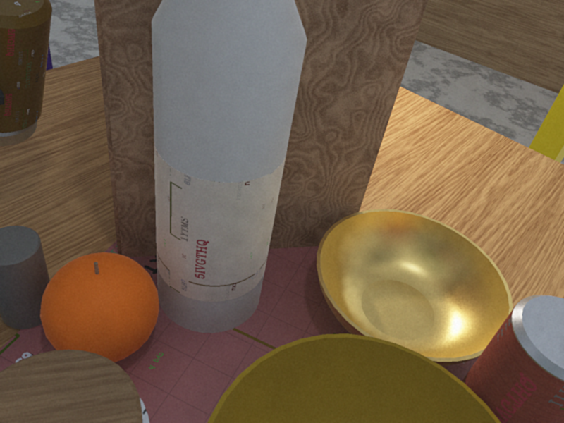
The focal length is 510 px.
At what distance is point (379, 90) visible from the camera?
0.40 m

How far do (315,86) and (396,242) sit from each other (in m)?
0.19

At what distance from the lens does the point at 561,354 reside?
0.29 m

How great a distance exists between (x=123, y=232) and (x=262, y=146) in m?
0.19

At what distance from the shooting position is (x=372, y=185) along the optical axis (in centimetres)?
59.6

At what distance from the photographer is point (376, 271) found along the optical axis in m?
0.48

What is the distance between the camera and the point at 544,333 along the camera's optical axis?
0.30 m

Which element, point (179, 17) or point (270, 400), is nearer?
point (179, 17)

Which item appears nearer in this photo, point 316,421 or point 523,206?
point 316,421

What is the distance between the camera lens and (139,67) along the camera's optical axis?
1.122ft

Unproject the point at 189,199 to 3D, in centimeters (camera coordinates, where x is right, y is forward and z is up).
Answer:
(-5.8, 32.1, 0.8)

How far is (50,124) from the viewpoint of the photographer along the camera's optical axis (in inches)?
23.38

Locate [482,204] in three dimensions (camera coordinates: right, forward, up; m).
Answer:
(0.236, 0.599, 0.008)

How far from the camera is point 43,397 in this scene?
213mm

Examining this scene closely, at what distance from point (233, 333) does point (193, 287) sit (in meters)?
0.06

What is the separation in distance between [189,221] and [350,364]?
15.0cm

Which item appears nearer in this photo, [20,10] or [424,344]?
[20,10]
